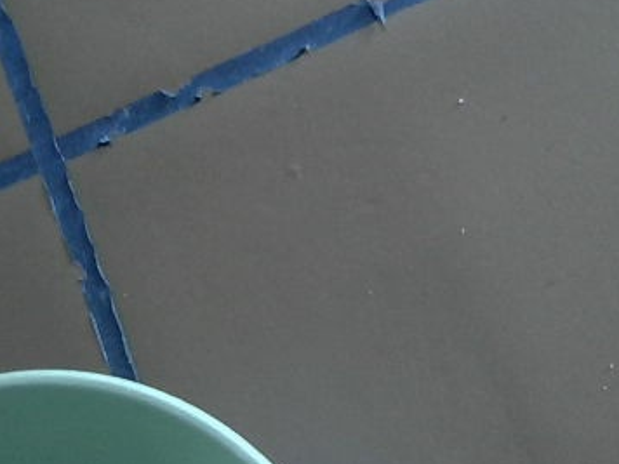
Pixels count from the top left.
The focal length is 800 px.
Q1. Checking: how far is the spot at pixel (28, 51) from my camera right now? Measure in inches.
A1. 11.8 in.

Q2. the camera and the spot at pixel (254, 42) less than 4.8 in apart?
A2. No.

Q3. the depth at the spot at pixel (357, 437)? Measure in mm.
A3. 259 mm.

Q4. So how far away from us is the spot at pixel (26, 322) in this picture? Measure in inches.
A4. 11.2 in.

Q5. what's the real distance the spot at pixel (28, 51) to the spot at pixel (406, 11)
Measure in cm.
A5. 13.7 cm.

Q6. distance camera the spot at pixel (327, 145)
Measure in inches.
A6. 10.9 in.

